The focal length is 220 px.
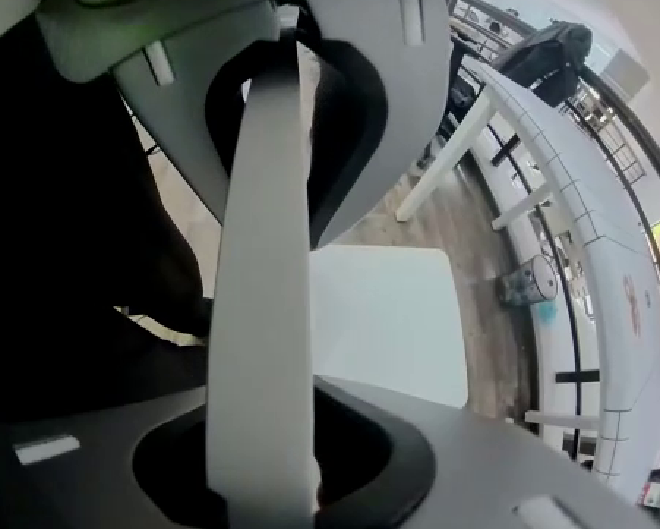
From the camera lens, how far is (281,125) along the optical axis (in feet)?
0.218

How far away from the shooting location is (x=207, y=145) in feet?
0.181

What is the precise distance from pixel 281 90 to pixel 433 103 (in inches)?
2.24

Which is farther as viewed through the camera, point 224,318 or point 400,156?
point 400,156

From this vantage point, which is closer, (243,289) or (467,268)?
(243,289)

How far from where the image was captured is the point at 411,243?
1.058m

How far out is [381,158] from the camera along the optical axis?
0.228ft

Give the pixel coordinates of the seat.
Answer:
[390,317]

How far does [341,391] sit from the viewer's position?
0.303ft

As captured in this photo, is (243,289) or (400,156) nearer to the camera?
(243,289)

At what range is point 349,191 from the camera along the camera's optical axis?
0.079 metres

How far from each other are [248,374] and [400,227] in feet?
3.654

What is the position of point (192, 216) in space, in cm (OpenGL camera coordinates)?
(-64.4, 23.4, -90.2)

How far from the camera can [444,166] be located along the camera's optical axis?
0.737 metres

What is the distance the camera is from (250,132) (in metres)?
0.062

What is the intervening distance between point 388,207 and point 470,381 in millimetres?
910

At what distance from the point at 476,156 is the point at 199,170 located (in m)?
1.796

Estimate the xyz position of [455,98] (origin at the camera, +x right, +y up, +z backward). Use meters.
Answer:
(0.676, 0.830, -0.935)
